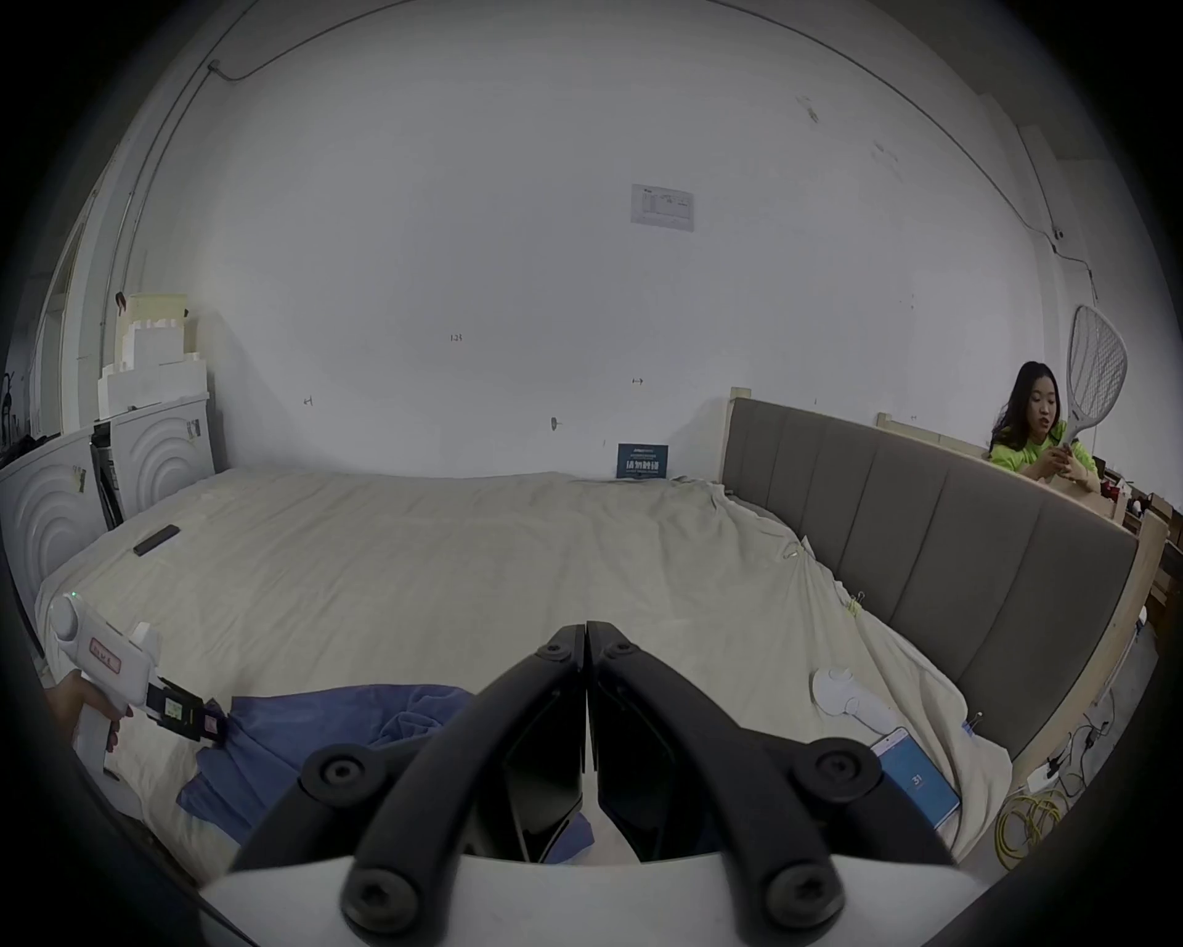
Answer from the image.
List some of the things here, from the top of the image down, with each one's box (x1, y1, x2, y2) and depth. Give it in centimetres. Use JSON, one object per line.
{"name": "dark blue box", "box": [616, 444, 668, 479], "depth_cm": 122.0}
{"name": "white handheld device", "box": [811, 668, 900, 734], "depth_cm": 30.2}

